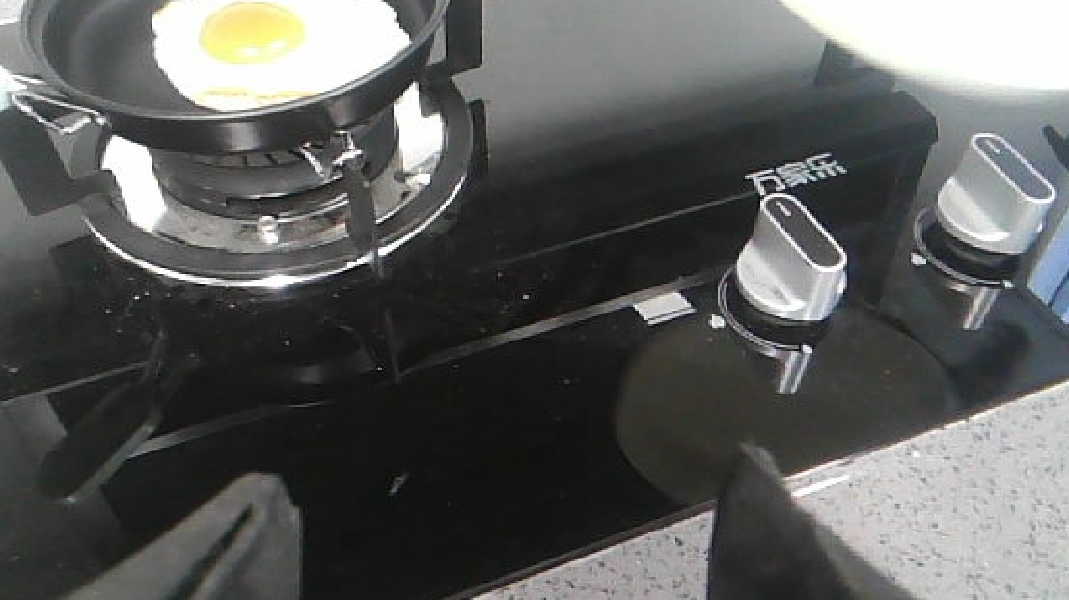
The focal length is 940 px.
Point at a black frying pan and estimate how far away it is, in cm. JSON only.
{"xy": [89, 10], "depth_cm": 39.5}
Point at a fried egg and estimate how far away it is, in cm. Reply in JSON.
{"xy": [282, 37], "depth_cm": 37.3}
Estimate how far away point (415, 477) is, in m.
0.325
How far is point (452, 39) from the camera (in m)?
0.448
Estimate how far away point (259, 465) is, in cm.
32.8
